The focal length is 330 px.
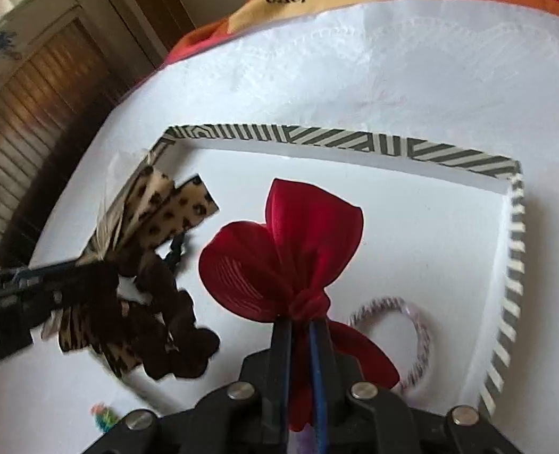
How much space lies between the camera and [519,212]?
153mm

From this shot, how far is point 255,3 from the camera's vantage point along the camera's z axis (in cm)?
34.6

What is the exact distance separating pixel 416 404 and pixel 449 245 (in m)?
0.10

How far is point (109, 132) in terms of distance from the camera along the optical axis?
1.457ft

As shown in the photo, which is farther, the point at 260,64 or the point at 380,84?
the point at 260,64

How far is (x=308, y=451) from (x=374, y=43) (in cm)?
33.3

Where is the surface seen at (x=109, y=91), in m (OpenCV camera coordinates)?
(-0.359, -0.288, 0.576)

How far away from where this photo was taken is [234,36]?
1.150 ft

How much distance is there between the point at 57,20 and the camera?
1.346 ft

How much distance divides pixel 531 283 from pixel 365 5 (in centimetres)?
30.4

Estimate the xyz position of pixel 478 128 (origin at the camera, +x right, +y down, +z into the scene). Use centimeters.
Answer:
(16.5, -8.5, 22.7)

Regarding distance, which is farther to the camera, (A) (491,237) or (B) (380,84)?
(B) (380,84)

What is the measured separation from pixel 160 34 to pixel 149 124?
1.333 feet

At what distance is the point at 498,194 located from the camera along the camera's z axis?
0.648 feet

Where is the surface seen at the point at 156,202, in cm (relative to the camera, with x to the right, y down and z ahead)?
(-6.8, -1.4, 17.1)

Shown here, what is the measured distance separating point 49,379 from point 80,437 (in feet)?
0.27

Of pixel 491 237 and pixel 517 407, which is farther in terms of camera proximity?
pixel 491 237

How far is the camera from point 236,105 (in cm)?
32.7

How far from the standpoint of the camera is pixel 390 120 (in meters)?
0.26

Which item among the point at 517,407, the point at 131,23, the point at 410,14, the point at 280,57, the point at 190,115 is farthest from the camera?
the point at 131,23

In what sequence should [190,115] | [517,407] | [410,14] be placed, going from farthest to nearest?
[190,115]
[410,14]
[517,407]

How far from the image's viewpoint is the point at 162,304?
0.17m

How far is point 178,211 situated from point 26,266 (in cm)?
47.7
